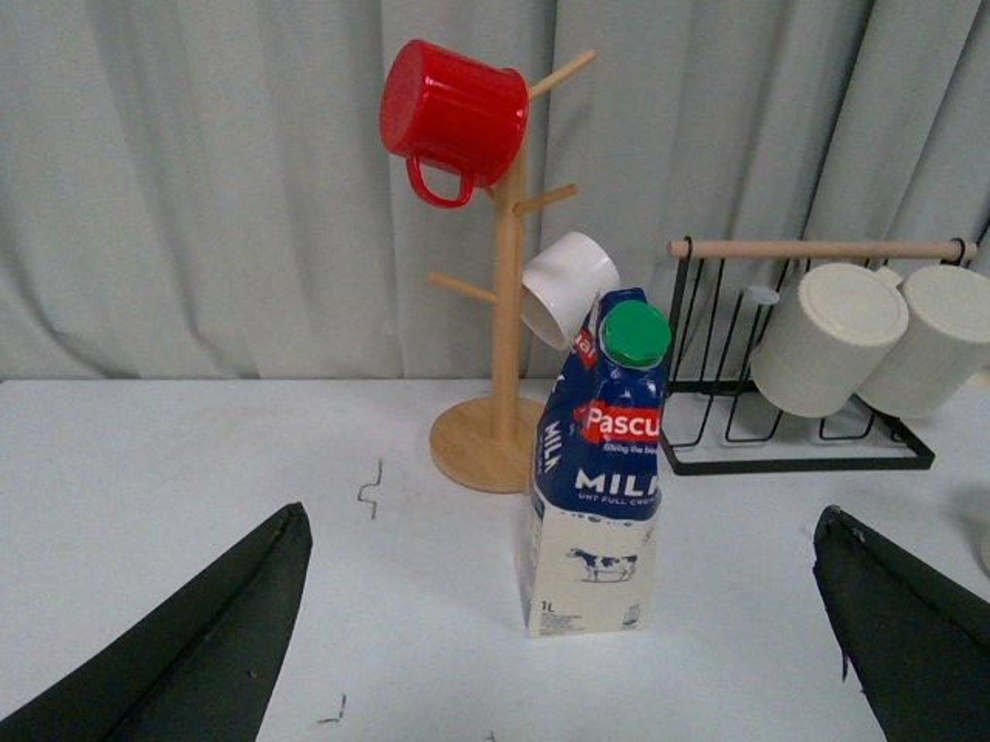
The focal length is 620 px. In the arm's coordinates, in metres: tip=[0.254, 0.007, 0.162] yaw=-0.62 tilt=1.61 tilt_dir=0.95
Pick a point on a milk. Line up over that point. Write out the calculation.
Milk: pixel (596, 472)
Where the gripper would land: below the image
Error right in the image ≈ 0.042 m
Error up in the image ≈ 0.150 m
Image right, in the arm's axes = (cos(yaw), sin(yaw)) = (cos(-0.62), sin(-0.62)) = (0.814, -0.581)
Image up, in the arm's axes = (-sin(yaw), cos(yaw)) = (0.581, 0.814)
Move = error right × image right + error up × image up = 0.042 × (0.814, -0.581) + 0.150 × (0.581, 0.814) = (0.121, 0.098) m
Goal = tip + move = (0.254, 0.007) + (0.121, 0.098) = (0.375, 0.105) m
Distance to move = √(0.121² + 0.098²) = 0.156 m
Lined up before the move (within 0.02 m)? 0.156 ≥ 0.02, so no
